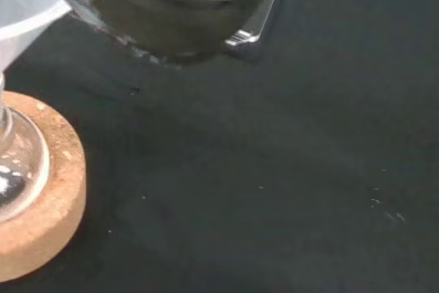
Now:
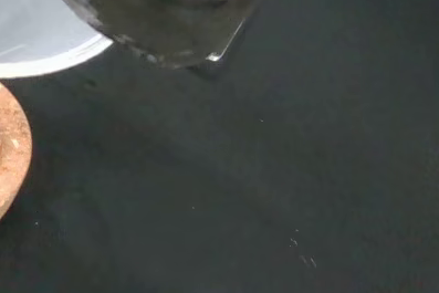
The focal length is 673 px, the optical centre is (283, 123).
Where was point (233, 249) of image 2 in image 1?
[312, 220]
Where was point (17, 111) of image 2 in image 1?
[63, 125]
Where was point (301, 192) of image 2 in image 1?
[372, 151]
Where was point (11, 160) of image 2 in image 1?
[66, 171]
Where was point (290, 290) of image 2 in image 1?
[382, 250]
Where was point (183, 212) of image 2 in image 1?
[252, 194]
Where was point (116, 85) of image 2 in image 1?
[161, 87]
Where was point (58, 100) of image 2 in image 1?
[106, 112]
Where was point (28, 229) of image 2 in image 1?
[101, 239]
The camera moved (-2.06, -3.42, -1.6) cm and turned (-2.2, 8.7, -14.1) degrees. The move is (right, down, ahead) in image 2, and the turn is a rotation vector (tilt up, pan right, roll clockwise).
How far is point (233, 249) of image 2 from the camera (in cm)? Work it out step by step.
In image 1: (312, 220)
Lens distortion: small
With the camera's turn undone = (312, 220) rotated by (2.2, -8.7, 14.1) degrees = (189, 186)
Disparity in y = 186 − 249 = -63 px
Pixels from centre = 186 − 123 = 63 px
Depth = (focal length × move down − pixels from centre × move ahead) / disparity = (673 × (-3.42) − 63 × (-1.6)) / (-63) = (-2301.66 − (-100.8)) / (-63) = -2200.86 / (-63) = 34.9 cm
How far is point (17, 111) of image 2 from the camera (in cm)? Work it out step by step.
In image 1: (63, 125)
Lens distortion: small
With the camera's turn undone = (63, 125) rotated by (2.2, -8.7, 14.1) degrees = (-47, 28)
Disparity in y = 28 − 111 = -83 px
Pixels from centre = 28 − 123 = -95 px
Depth = (focal length × move down − pixels from centre × move ahead) / disparity = (673 × (-3.42) − (-95) × (-1.6)) / (-83) = (-2301.66 − 152) / (-83) = -2453.66 / (-83) = 29.6 cm
